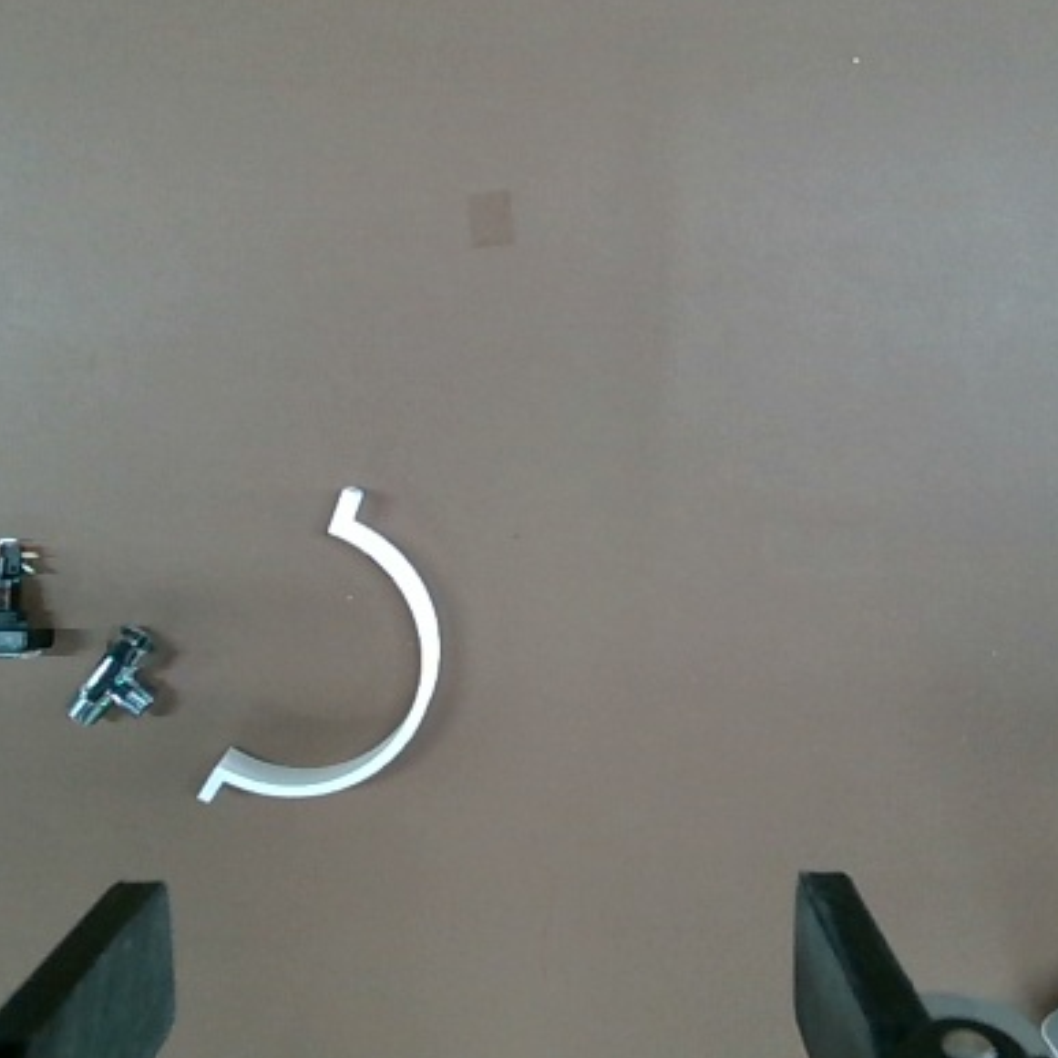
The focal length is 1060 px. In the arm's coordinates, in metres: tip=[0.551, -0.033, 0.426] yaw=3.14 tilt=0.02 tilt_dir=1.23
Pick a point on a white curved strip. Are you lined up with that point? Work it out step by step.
White curved strip: pixel (430, 646)
Where the gripper would land: (542, 531)
Gap right in the image ~ -0.064 m
Gap up in the image ~ -0.061 m
Image right, in the arm's axes = (cos(yaw), sin(yaw)) = (cos(3.14), sin(3.14)) = (-1.000, 0.002)
Image up, in the arm's axes = (-sin(yaw), cos(yaw)) = (-0.002, -1.000)
Move = gap right * image right + gap up * image up = -0.064 * (-1.000, 0.002) + (-0.061) * (-0.002, -1.000) = (0.064, 0.061) m
Target = tip + move = (0.551, -0.033) + (0.064, 0.061) = (0.615, 0.028) m
Distance to move = sqrt(0.064**2 + 0.061**2) = 0.088 m
Lined up (within 0.02 m)? 0.088 >= 0.02, so no
